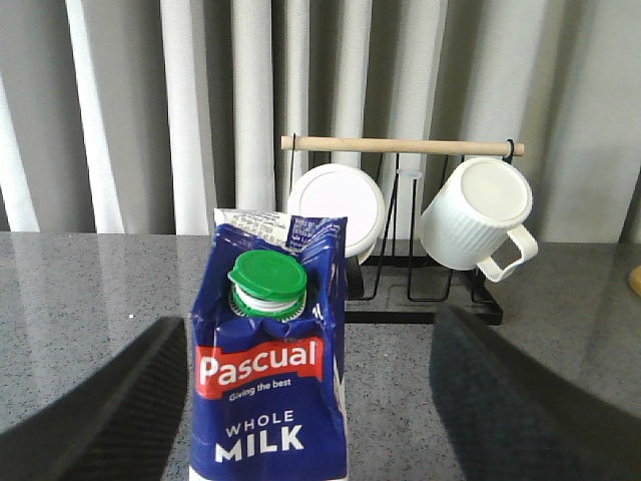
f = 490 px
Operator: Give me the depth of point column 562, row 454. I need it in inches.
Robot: 2.6
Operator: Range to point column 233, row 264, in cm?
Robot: 20.6
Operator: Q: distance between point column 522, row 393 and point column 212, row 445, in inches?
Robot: 5.8
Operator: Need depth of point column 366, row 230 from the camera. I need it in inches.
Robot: 16.4
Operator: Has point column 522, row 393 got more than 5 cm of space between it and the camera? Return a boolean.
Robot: true
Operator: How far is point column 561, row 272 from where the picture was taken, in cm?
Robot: 63.6
